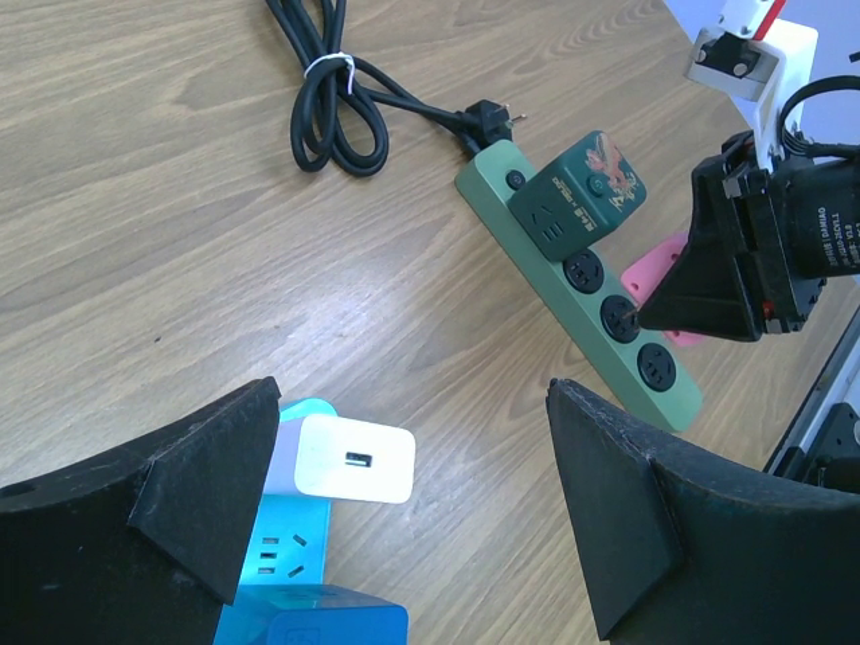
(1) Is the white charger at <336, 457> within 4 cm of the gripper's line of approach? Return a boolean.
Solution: False
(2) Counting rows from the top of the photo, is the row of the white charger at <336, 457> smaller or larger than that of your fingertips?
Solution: The row number is larger for the white charger at <336, 457>.
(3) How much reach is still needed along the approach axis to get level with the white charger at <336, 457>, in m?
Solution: Around 0.01 m to go.
